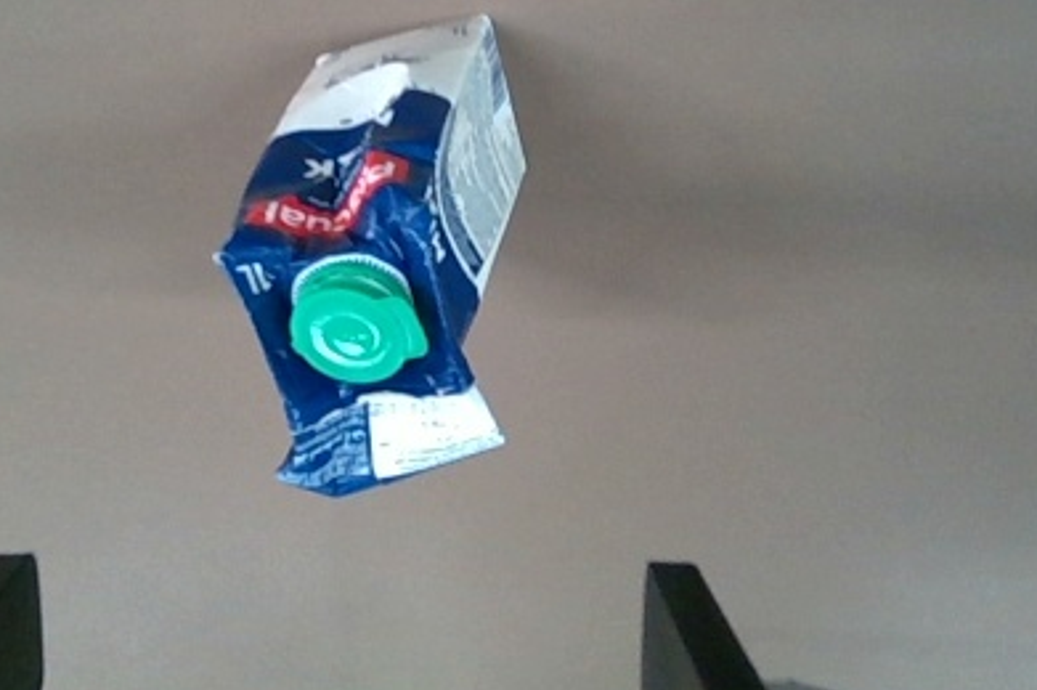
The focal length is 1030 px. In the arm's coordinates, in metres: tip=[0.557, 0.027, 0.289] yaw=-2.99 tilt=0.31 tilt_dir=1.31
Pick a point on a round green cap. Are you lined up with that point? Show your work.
Round green cap: at (356, 330)
Going straight down, the gripper lands at: (424, 290)
Error right in the picture: about -0.016 m
Error up in the picture: about -0.008 m
Picture right, in the arm's axes = (cos(yaw), sin(yaw)) = (cos(-2.99), sin(-2.99)) = (-0.989, -0.151)
Picture up, in the arm's axes = (-sin(yaw), cos(yaw)) = (0.151, -0.989)
Move = error right * picture right + error up * picture up = -0.016 * (-0.989, -0.151) + (-0.008) * (0.151, -0.989) = (0.015, 0.010) m
Target = tip + move = (0.557, 0.027) + (0.015, 0.010) = (0.572, 0.037) m
Length of the move = sqrt(0.015^2 + 0.010^2) = 0.018 m
Lined up (within 0.02 m)? 0.018 < 0.02, so yes
